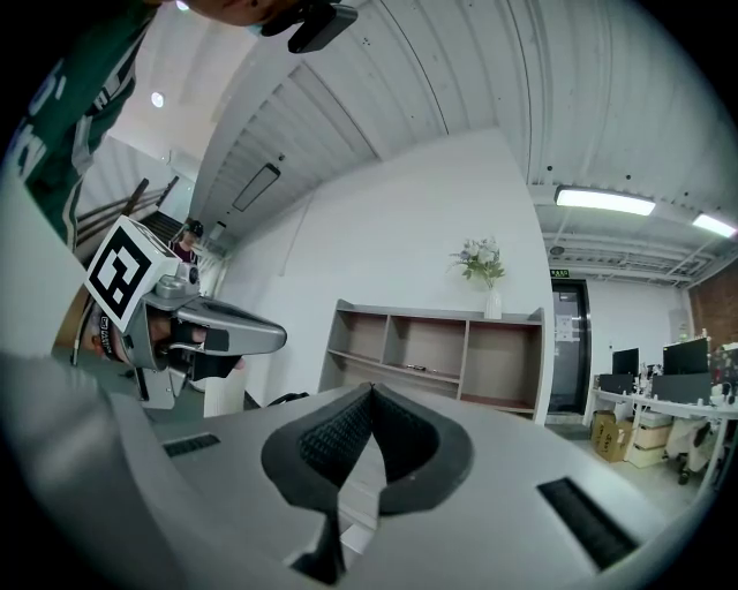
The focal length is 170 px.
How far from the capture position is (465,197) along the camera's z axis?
0.88 m

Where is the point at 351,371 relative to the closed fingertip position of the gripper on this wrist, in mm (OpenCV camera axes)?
(-104, 360, 781)

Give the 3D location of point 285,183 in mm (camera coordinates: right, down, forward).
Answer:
(-1219, -1571, 2067)

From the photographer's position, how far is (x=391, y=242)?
40.93 inches

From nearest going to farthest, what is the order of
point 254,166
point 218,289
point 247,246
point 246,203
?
1. point 254,166
2. point 246,203
3. point 247,246
4. point 218,289

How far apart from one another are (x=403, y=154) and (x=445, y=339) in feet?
5.32

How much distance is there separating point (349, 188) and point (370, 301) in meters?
1.25

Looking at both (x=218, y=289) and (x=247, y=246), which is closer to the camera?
(x=247, y=246)

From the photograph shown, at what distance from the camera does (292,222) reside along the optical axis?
1.97m

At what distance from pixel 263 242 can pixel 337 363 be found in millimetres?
2352

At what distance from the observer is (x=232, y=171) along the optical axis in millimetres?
1753

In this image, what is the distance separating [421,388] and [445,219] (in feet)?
2.90

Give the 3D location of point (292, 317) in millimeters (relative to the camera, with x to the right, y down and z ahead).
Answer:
(-633, 181, 1312)

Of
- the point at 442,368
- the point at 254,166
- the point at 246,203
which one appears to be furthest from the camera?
the point at 246,203

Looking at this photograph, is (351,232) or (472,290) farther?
(351,232)

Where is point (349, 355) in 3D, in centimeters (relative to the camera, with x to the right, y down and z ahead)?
(-10.2, 28.5, 78.9)

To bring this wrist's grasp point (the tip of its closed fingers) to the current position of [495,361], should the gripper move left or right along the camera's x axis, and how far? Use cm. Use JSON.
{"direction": "right", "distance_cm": 49.4}

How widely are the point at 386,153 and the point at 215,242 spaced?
4.85 meters

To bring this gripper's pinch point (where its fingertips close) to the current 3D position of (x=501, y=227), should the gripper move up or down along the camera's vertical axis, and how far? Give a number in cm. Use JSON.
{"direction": "up", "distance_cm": 39.0}

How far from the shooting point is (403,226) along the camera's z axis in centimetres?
103.8

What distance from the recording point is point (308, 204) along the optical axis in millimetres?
1930

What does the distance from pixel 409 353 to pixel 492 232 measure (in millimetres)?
722

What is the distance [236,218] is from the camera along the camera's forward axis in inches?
110.15

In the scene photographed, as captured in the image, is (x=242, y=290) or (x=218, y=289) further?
(x=218, y=289)

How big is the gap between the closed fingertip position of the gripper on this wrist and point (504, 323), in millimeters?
611

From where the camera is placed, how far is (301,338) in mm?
1178

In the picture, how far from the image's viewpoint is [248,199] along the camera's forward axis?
6.160ft
